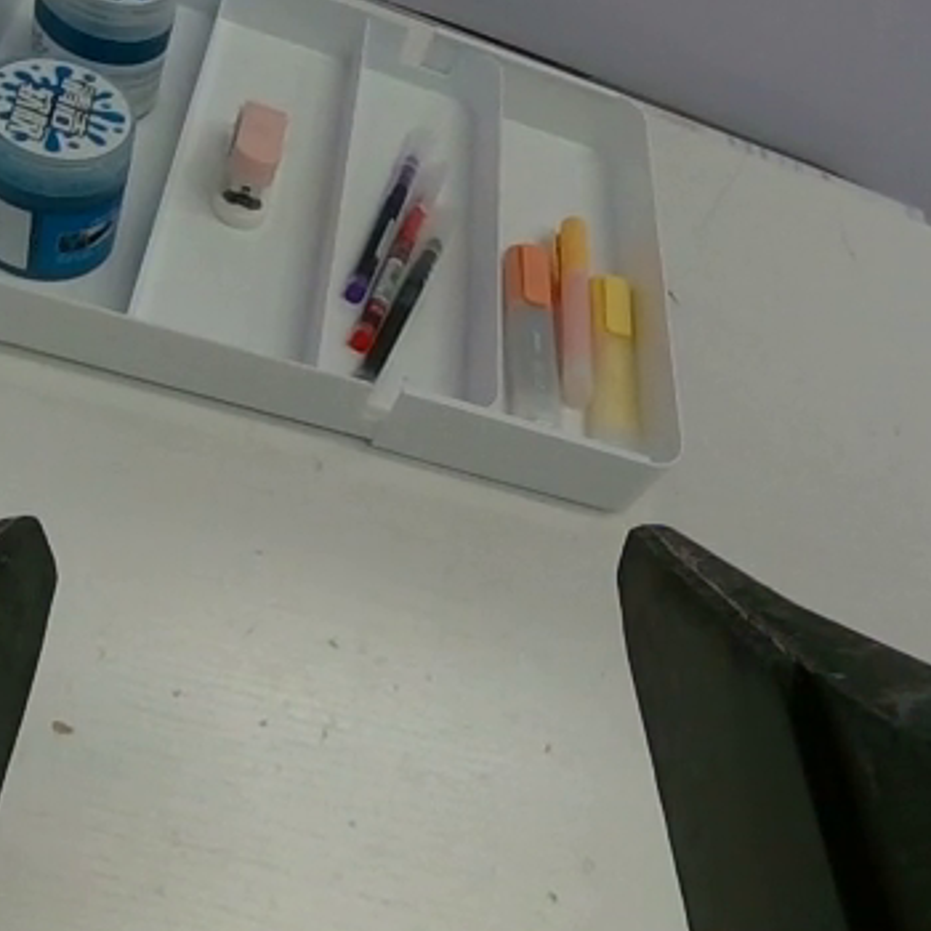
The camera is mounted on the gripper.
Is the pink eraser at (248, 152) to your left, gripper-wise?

yes

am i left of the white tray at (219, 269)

no

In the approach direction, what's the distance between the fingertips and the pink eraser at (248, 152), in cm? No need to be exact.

32

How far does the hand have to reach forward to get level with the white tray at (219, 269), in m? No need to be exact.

0.28

